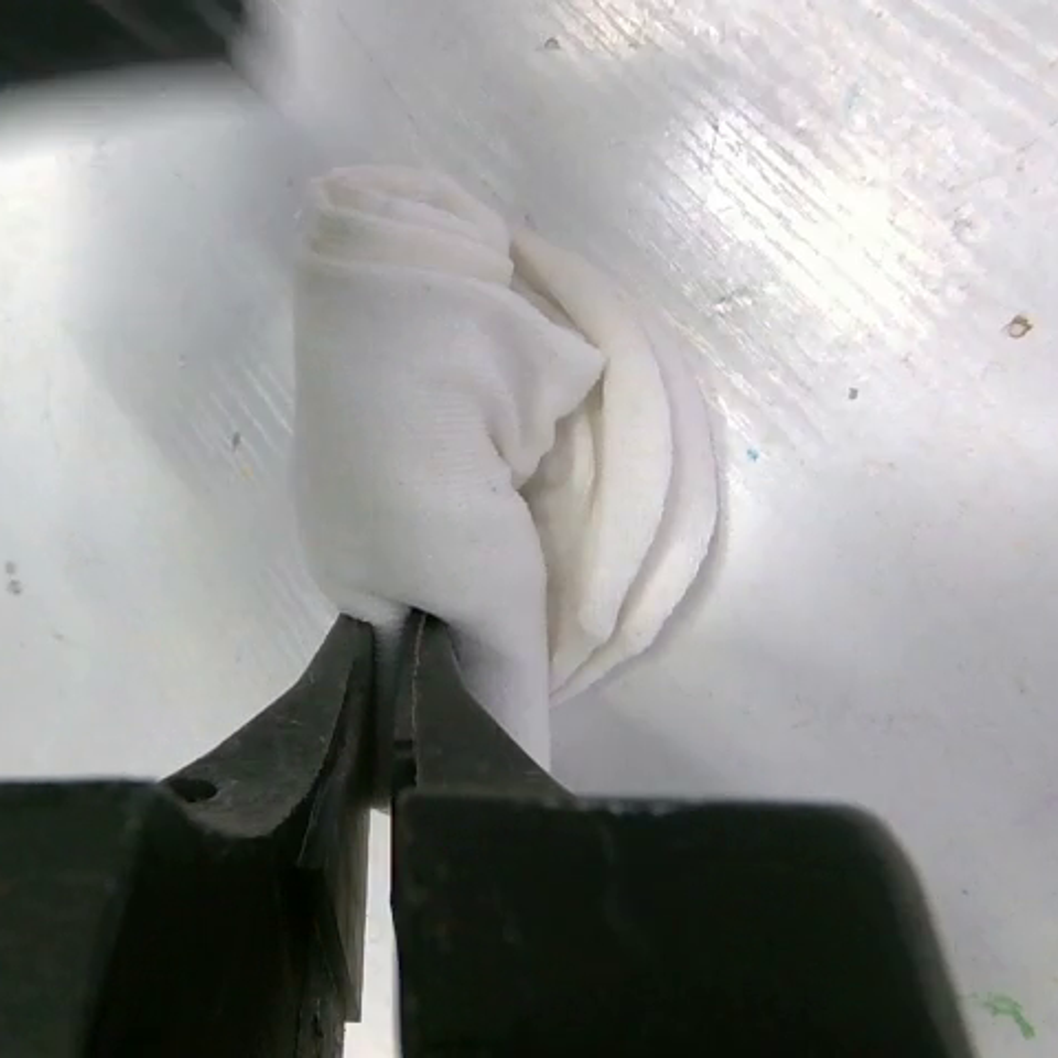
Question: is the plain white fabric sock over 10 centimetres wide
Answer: No

